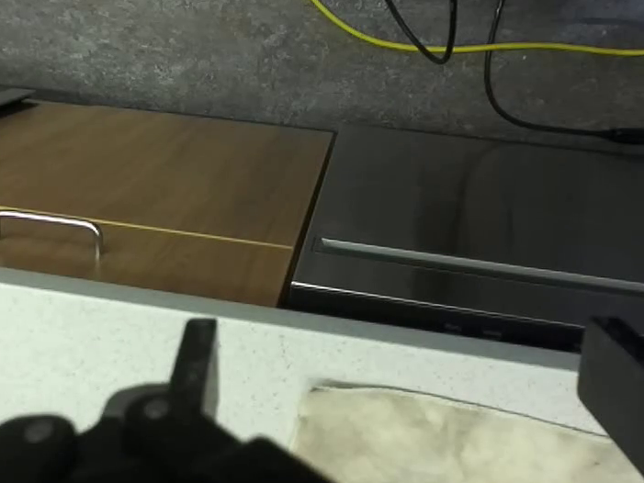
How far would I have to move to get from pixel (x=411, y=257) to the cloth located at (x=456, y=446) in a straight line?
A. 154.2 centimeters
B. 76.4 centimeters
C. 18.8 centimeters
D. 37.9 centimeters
C
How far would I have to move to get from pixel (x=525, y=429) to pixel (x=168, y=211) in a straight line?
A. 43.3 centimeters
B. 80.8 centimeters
A
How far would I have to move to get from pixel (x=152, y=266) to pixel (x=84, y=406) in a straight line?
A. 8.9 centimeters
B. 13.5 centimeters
B
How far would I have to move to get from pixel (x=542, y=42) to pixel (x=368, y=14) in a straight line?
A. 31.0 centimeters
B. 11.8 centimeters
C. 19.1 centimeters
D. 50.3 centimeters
A
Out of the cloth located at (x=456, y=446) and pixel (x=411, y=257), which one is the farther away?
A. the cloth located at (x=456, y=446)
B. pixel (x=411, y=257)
B
